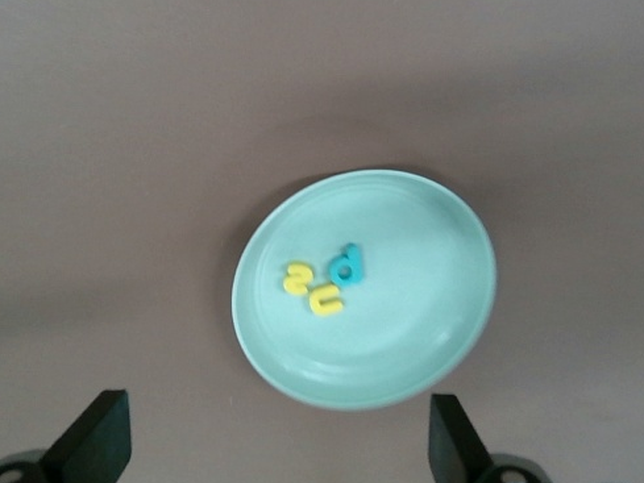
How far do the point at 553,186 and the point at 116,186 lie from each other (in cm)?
32.5

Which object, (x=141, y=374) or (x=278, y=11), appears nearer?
(x=278, y=11)

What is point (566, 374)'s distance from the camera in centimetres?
47.4

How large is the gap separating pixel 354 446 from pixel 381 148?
277 millimetres

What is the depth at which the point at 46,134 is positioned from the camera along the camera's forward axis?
326 mm

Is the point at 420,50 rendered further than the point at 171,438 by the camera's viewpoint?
No

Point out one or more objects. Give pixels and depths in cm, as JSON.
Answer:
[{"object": "green plate", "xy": [420, 336], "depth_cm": 42.3}]

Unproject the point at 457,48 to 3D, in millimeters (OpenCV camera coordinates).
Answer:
(93, -132, 342)

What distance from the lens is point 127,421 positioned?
0.150 meters

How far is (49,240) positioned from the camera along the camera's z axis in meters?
0.355

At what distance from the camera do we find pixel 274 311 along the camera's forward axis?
39.3 centimetres

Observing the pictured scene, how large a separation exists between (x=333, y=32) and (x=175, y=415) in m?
0.327

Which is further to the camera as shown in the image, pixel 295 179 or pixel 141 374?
pixel 141 374

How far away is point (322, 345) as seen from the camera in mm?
416

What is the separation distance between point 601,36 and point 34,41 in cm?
37.8

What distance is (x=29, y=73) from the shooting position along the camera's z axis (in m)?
0.310

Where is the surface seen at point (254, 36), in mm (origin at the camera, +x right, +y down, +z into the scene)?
(-43, -132, 320)

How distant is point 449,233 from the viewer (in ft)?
1.269
